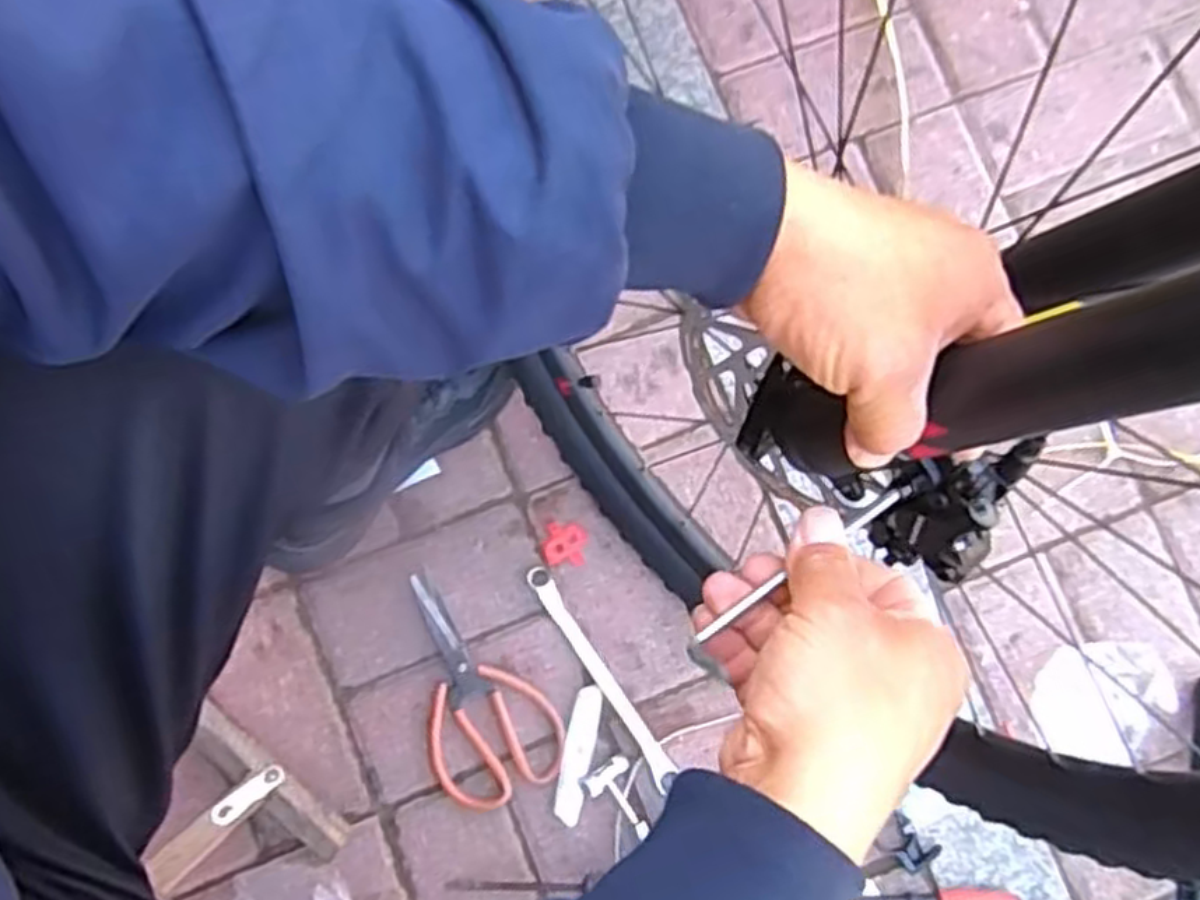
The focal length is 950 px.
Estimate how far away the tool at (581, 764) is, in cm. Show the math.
Edge pixels: (592, 685), (564, 825)
Actual span parallel to the image plane ≈ 12.0 cm
Span in pixels = √((592 - 564)² + (825 - 685)²) = 143 px
Distance from the camera = focal length · actual span / span in pixels = 950 · 12.0 / 143 = 79.7 cm
